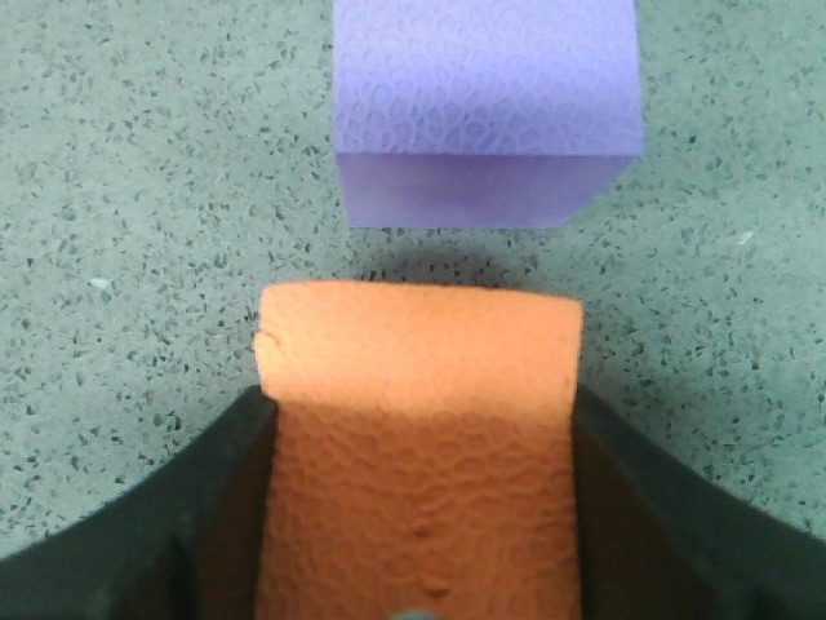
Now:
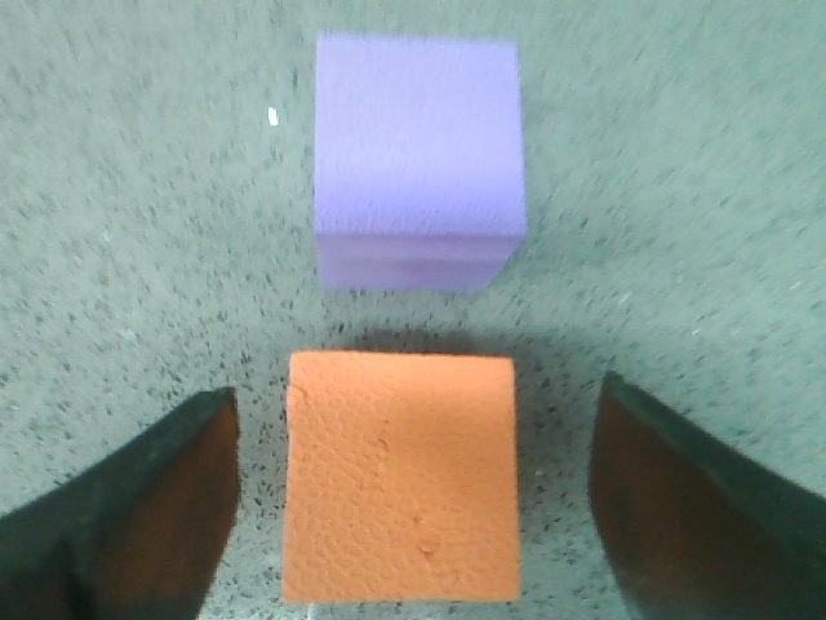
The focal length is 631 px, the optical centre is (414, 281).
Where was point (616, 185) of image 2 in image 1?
[736, 88]
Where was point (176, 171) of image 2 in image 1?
[157, 71]
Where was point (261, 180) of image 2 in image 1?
[267, 83]
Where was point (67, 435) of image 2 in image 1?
[28, 410]
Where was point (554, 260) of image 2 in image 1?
[651, 189]
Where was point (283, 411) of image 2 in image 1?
hidden
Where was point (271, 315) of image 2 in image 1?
[283, 260]
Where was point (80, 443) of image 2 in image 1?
[45, 420]
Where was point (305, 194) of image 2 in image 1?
[324, 102]
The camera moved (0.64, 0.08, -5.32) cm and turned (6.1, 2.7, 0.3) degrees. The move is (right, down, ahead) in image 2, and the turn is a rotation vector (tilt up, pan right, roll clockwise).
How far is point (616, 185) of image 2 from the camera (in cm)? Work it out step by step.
In image 1: (736, 88)
Lens distortion: small
Corrected for the turn = (736, 88) rotated by (-6.1, -2.7, -0.3) degrees = (691, 161)
Disparity in x = 691 - 616 = 75 px
Pixels from centre = 691 - 414 = 277 px
Depth = (focal length × move right - pixels from centre × move ahead) / disparity = (631 × 0.64 - 277 × (-5.32)) / 75 = (403.84 - (-1473.64)) / 75 = 1877.48 / 75 = 25.0 cm
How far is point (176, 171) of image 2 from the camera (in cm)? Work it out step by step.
In image 1: (157, 71)
Lens distortion: small
Corrected for the turn = (157, 71) rotated by (-6.1, -2.7, -0.3) degrees = (129, 141)
Disparity in x = 129 - 176 = -47 px
Pixels from centre = 129 - 414 = -285 px
Depth = (focal length × move right - pixels from centre × move ahead) / disparity = (631 × 0.64 - (-285) × (-5.32)) / (-47) = (403.84 - 1516.2) / (-47) = -1112.36 / (-47) = 23.7 cm
